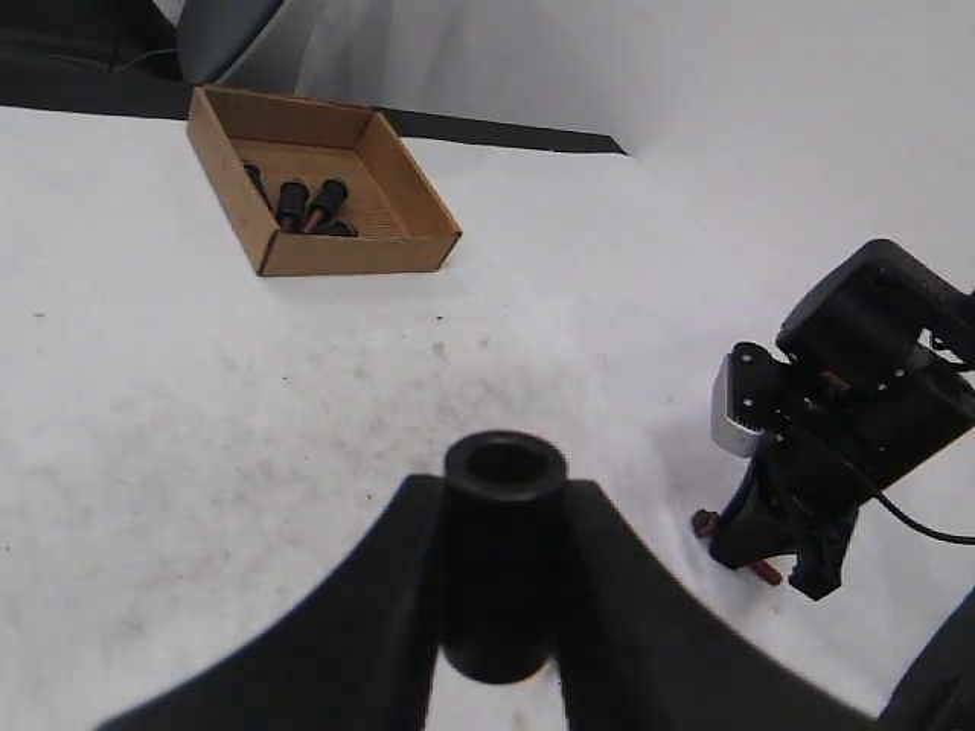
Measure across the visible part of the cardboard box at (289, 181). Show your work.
Actual size ~ 16.2 cm
Edge pixels: (210, 181), (427, 181)
Size in pixels = 427 - 210 = 217 px
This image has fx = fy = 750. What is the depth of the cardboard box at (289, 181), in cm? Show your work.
Distance = focal length * actual size / size in pixels = 750 * 16.2 / 217 = 56.0 cm
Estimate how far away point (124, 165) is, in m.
0.498
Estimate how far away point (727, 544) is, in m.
0.481
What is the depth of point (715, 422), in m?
0.431
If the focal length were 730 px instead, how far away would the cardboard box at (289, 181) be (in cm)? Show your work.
Distance = focal length * actual size / size in pixels = 730 * 16.2 / 217 = 54.5 cm
